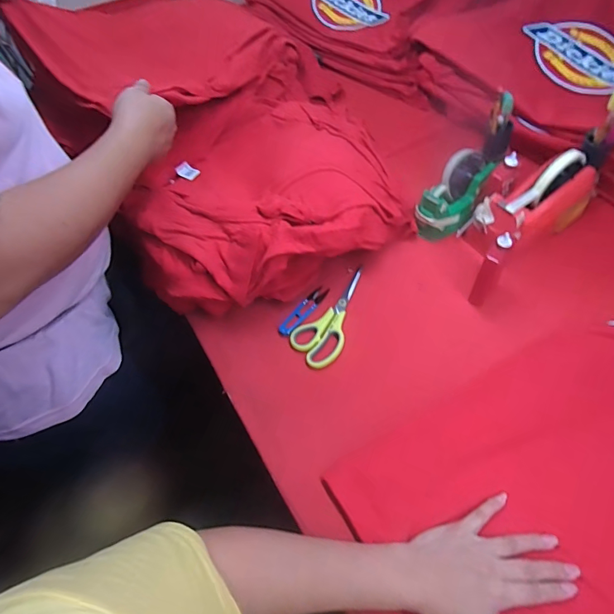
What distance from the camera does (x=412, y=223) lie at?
0.646 meters

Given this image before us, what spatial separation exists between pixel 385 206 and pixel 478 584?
1.567ft

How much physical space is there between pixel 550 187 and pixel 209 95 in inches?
22.44

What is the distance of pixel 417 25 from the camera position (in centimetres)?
80.6

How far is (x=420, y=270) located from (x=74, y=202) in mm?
469

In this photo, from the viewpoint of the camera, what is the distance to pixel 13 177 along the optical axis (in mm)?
426

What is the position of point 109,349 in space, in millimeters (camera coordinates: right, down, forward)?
(-297, 64, 602)

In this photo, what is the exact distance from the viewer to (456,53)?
0.757 metres

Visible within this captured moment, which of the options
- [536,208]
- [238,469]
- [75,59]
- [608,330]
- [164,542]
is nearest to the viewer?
[164,542]

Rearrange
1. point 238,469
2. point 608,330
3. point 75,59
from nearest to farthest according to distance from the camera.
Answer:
point 608,330, point 75,59, point 238,469

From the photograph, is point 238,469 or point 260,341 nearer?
point 260,341

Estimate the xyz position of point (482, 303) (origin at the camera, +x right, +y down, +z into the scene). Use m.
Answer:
(0.253, -0.004, 0.576)

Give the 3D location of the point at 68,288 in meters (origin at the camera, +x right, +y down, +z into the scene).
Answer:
(-0.306, -0.023, 0.512)

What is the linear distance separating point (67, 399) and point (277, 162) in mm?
485

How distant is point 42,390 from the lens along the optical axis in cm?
52.3

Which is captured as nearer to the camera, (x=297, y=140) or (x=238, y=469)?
(x=297, y=140)

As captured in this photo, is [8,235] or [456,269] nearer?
[8,235]

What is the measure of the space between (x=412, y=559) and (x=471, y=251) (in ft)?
1.458

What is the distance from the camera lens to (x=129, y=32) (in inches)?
29.75

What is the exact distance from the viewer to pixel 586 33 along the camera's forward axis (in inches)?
28.41

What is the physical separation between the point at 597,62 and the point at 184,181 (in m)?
0.759

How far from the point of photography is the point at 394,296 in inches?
23.88

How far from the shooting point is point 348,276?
2.077 feet
